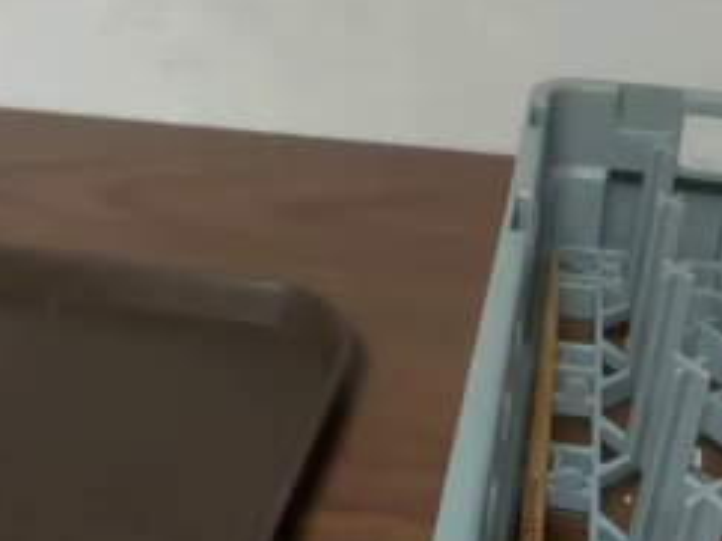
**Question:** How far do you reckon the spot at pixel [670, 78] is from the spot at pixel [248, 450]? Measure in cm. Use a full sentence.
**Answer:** The distance separating the spot at pixel [670, 78] and the spot at pixel [248, 450] is roughly 35.5 centimeters.

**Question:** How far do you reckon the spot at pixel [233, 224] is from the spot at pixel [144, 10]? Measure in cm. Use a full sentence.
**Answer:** The distance separating the spot at pixel [233, 224] and the spot at pixel [144, 10] is roughly 17.6 centimeters.

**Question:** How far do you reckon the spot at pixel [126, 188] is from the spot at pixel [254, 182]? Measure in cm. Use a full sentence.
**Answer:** The distance separating the spot at pixel [126, 188] and the spot at pixel [254, 182] is roughly 7.1 centimeters.

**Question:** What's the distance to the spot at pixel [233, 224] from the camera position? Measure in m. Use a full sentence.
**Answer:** The estimated depth of the spot at pixel [233, 224] from the camera is 0.527 meters.

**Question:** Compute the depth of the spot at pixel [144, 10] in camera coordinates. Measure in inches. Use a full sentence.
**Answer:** The camera sees the spot at pixel [144, 10] at a depth of 24.3 inches.

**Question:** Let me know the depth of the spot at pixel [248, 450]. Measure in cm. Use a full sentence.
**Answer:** The estimated depth of the spot at pixel [248, 450] from the camera is 36.7 centimeters.

